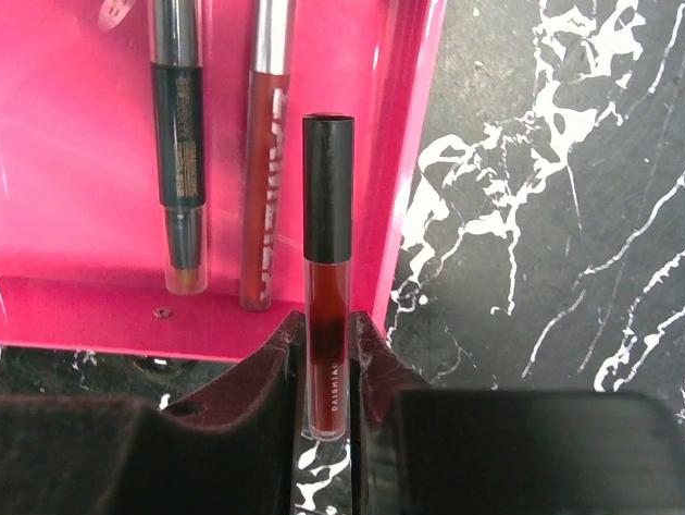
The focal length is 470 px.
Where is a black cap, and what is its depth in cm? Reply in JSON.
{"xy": [326, 127], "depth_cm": 11.9}
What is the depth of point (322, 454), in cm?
25.5
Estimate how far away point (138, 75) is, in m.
0.17
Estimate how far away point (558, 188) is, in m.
0.20
